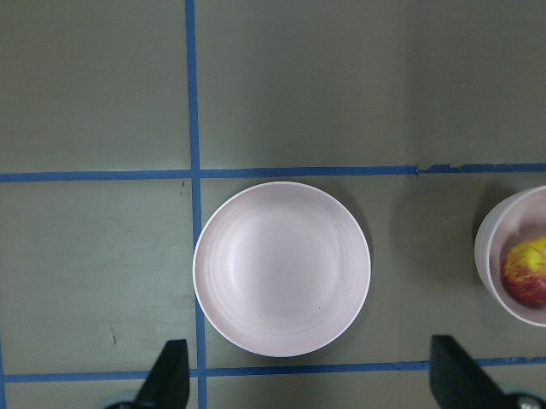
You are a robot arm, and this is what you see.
how far ahead of the gripper tips is the plate located at (283, 268) along its axis
[a] 11.8 cm [b] 7.4 cm [c] 18.9 cm [d] 30.4 cm
d
how far ahead of the gripper tips is the apple located at (524, 263) along its axis
[a] 55.2 cm [b] 25.8 cm [c] 118.2 cm
b
Does the apple located at (524, 263) lie left or right of the jaws?
[a] left [b] right
b
How much left-right adjustment before the fingers are lined up with the plate located at (283, 268)? (in cm)
left: 0.3 cm
